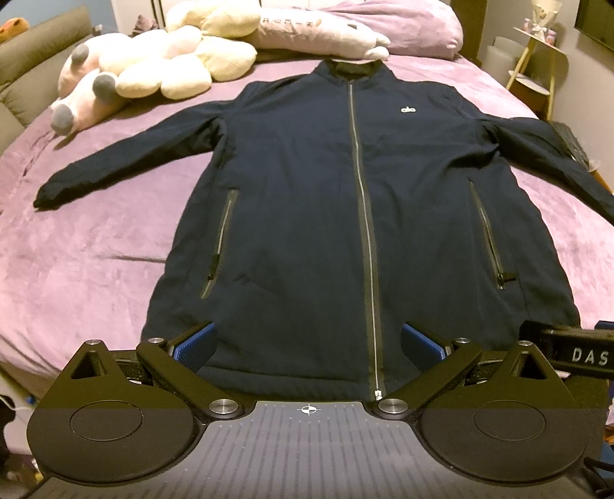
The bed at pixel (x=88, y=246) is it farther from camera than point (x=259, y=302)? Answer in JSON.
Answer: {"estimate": true}
